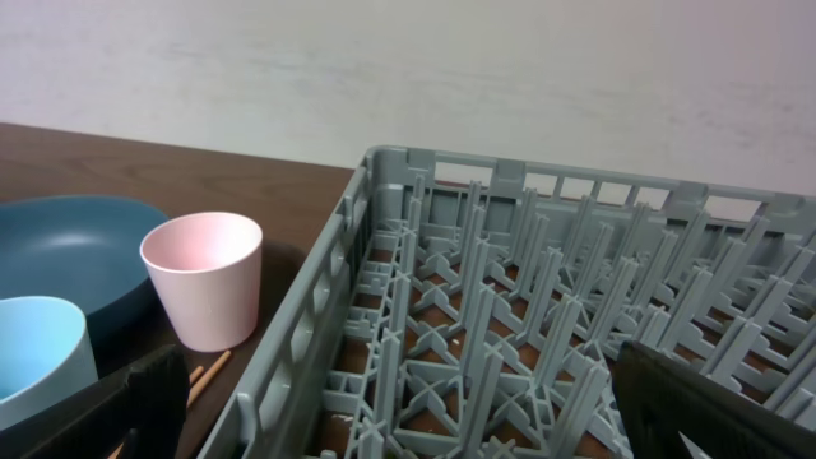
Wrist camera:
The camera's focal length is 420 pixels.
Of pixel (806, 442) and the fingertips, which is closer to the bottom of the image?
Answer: Pixel (806, 442) is closer to the bottom edge than the fingertips.
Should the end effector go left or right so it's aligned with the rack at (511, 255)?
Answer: I'd say right.
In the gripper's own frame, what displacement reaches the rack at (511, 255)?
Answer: Go 11.3 cm to the right, 14.0 cm down and 32.0 cm forward.
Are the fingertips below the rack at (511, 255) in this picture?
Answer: Yes.
